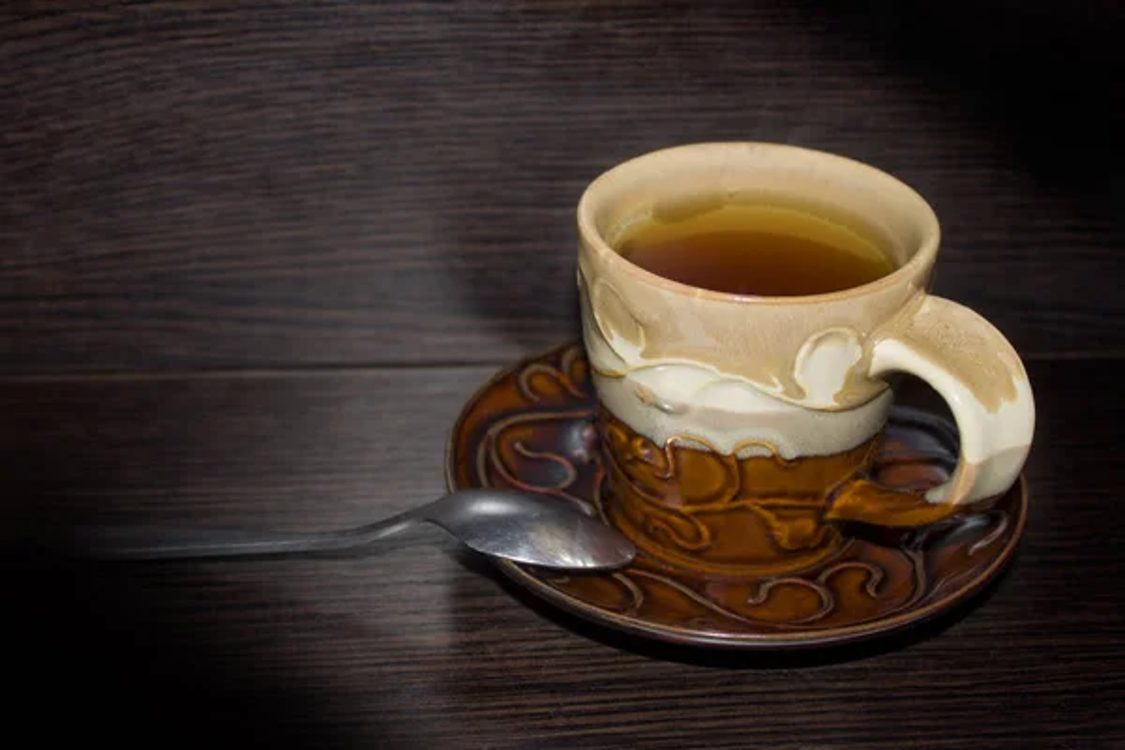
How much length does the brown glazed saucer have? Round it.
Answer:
0.13 meters
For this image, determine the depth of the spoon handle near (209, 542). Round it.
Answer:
0.44 meters
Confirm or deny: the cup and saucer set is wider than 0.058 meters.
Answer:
yes
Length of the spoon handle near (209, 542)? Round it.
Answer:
0.09 meters
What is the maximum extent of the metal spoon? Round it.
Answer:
0.14 meters
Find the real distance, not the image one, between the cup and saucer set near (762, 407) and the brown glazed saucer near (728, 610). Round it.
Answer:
0.05 meters
